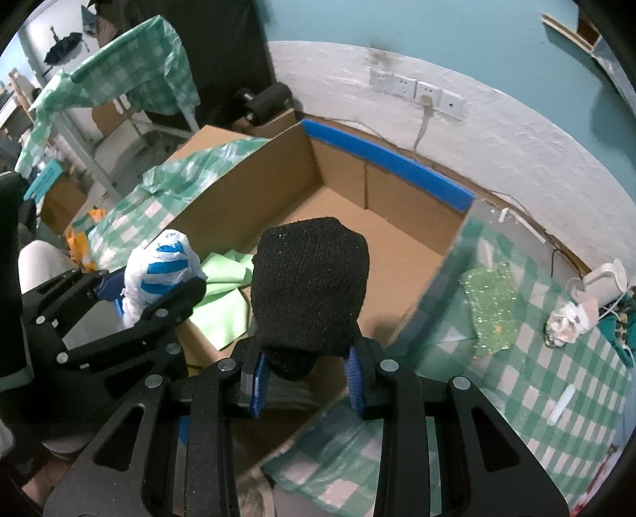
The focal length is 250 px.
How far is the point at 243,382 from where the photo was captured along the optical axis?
2.83 inches

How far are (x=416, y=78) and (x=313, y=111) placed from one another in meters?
0.530

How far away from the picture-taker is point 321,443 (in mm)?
195

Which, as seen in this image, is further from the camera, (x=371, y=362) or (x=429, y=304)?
(x=429, y=304)

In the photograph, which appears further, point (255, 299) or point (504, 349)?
point (504, 349)

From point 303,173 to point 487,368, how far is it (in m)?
0.348

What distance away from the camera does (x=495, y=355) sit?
0.213 m

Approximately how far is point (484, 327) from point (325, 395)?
189mm

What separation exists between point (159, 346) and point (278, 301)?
0.218 ft

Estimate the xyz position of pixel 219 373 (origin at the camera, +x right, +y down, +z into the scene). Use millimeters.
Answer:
(-29, 39, 72)

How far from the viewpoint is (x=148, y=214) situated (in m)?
0.400

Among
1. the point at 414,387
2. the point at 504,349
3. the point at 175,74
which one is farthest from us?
the point at 175,74

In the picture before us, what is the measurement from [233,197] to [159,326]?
0.656 ft

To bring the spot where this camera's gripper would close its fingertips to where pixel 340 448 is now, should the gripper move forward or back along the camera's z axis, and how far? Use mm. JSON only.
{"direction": "forward", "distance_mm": 59}

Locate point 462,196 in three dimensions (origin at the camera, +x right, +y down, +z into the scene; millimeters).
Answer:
(135, -53, 178)

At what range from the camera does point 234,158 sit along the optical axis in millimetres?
417

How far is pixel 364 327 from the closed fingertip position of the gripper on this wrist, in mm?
140

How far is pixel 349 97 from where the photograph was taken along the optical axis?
0.807 metres

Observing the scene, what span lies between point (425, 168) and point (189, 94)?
73.6cm

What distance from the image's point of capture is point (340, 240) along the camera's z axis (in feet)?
0.288

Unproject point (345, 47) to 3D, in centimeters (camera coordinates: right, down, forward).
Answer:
(13.1, -73.2, 61.8)

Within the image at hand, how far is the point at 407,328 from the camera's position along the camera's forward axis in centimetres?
23.8

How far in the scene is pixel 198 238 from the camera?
265mm

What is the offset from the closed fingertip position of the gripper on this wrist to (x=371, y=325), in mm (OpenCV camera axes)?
(66, 36, 120)

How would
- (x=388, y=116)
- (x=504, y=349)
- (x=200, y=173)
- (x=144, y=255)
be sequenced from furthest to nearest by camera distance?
1. (x=388, y=116)
2. (x=200, y=173)
3. (x=504, y=349)
4. (x=144, y=255)

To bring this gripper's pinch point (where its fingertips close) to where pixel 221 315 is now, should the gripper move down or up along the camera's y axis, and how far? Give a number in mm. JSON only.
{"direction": "down", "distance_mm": 32}

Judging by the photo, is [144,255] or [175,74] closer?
[144,255]
